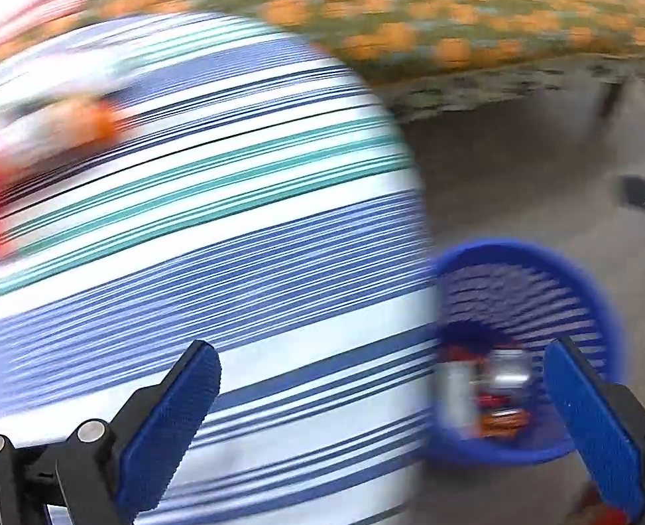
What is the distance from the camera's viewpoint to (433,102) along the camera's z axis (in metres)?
0.689

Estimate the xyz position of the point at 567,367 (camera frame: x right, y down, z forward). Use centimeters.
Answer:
(6.3, 2.9, 8.9)

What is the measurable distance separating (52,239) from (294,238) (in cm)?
13.7

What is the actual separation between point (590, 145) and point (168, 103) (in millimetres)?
1095

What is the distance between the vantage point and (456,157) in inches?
34.56

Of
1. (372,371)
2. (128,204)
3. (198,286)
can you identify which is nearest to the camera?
(372,371)

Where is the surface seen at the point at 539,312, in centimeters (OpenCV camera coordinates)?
(28.0, 7.0, 47.2)

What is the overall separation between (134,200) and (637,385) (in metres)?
0.792

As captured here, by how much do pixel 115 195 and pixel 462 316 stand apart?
0.472m

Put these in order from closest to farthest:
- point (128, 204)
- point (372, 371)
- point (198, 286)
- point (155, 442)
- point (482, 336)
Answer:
point (155, 442) → point (372, 371) → point (198, 286) → point (128, 204) → point (482, 336)

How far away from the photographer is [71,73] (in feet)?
0.764

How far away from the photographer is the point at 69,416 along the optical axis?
132 millimetres

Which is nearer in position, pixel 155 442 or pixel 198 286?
pixel 155 442

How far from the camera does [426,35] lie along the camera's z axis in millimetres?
481

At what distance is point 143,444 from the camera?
0.075m

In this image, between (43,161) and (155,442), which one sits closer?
(155,442)

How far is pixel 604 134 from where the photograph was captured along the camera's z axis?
3.083ft

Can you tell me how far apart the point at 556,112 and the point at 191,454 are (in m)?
1.237

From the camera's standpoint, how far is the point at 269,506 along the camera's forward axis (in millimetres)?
115

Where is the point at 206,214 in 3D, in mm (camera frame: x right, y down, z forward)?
(-57, -22, 191)

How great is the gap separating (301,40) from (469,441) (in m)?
0.478

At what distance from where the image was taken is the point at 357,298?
16.0 centimetres

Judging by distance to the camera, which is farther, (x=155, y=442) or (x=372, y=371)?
(x=372, y=371)
